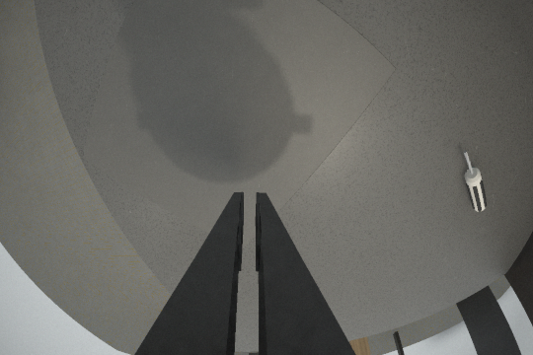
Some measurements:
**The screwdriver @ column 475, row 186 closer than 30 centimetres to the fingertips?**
yep

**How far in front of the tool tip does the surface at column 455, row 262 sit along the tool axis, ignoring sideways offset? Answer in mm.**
44 millimetres ahead.

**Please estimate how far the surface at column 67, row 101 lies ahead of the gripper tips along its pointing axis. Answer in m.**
0.070 metres ahead.

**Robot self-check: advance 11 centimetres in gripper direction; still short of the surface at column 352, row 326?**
nope

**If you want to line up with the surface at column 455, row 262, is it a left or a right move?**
Should be right.

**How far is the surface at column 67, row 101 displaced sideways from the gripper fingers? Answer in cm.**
Best guess: 16.9 centimetres to the left.

